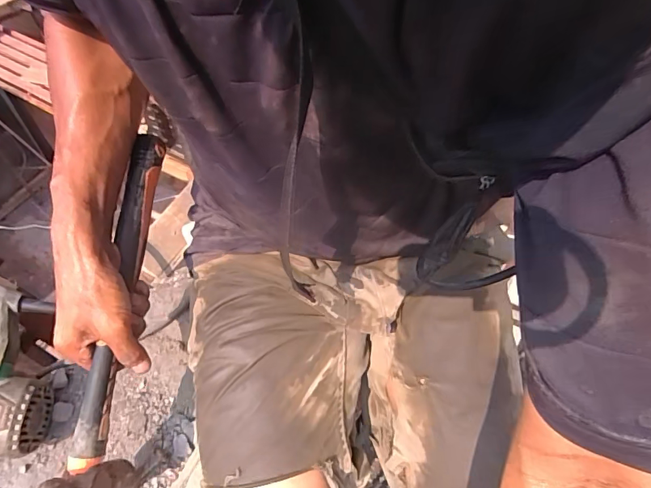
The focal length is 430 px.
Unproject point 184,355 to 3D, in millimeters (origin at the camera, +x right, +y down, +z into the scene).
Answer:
(-179, 141, 524)

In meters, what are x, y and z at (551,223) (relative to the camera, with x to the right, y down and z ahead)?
(0.091, -0.008, 0.183)

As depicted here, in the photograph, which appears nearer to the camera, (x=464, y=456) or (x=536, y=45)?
(x=536, y=45)

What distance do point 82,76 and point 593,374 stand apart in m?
0.429

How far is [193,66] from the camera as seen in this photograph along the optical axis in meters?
0.245

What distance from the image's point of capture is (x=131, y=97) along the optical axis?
413 mm

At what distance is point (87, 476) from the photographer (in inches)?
13.45

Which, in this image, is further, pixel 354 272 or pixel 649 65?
pixel 354 272

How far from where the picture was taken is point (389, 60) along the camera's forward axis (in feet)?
0.649

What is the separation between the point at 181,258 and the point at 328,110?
483mm

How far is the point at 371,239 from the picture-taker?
0.402 metres

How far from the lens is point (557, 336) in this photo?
7.24 inches

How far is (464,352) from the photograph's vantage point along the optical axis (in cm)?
42.0

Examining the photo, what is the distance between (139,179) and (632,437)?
0.422m

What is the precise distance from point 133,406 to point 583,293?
19.04 inches

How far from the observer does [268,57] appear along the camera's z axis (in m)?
0.231

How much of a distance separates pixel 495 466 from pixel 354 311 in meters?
0.195

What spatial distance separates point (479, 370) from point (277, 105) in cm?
31.0

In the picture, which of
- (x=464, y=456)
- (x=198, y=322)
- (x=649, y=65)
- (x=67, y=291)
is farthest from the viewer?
(x=198, y=322)

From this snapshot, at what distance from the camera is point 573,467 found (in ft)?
0.653

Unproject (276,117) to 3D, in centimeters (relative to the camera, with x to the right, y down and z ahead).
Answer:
(-3.1, -7.6, 26.4)

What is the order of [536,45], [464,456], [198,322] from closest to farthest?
[536,45] → [464,456] → [198,322]

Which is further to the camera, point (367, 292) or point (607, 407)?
point (367, 292)
